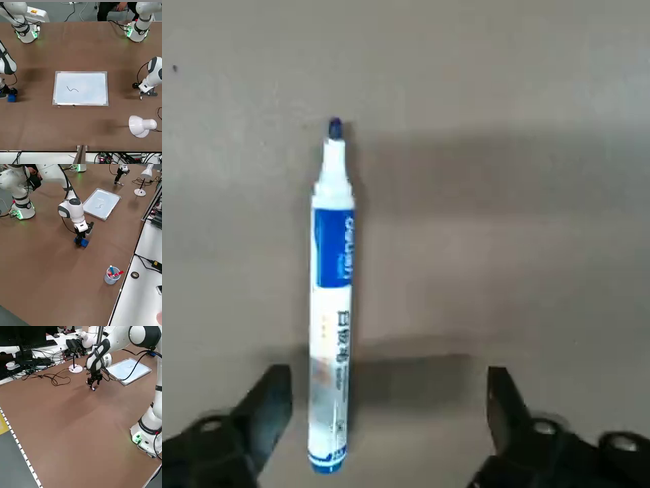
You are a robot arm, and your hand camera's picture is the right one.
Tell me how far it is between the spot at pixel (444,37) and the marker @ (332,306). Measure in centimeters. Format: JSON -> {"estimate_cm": 10.3}
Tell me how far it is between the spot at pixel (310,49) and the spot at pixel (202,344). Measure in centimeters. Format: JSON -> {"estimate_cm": 12.1}
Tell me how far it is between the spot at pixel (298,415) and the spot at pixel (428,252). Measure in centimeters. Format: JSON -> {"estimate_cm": 8.9}
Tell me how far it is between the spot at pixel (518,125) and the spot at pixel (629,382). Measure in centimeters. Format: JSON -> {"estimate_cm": 11.8}
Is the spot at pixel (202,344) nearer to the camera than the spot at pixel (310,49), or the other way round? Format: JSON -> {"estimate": "spot at pixel (310,49)"}
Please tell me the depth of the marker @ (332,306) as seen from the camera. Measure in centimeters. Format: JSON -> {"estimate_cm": 14.4}
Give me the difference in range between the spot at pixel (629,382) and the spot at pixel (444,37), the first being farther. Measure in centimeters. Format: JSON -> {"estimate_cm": 2.7}
